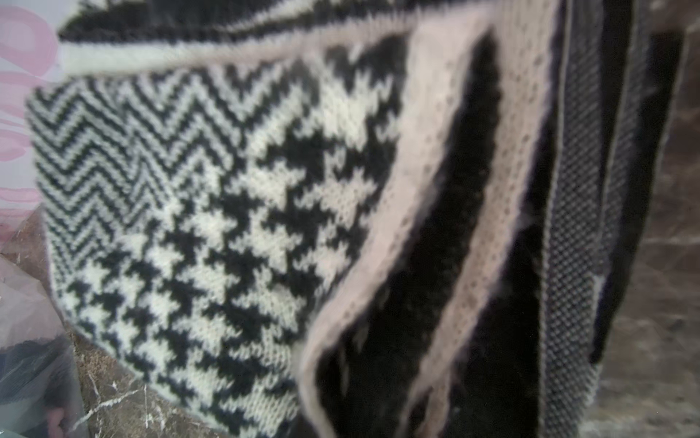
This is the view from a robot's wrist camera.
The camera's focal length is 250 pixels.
Q1. Tell me the sideways distance I'd have to cover to line up with the black-and-white houndstooth blanket near (334, 184). Report lengths in m.
A1. left by 0.005

Q2. how much further forward from the gripper tips to the black-and-white houndstooth blanket near (334, 184)
Report lengths in m.
A2. 0.007

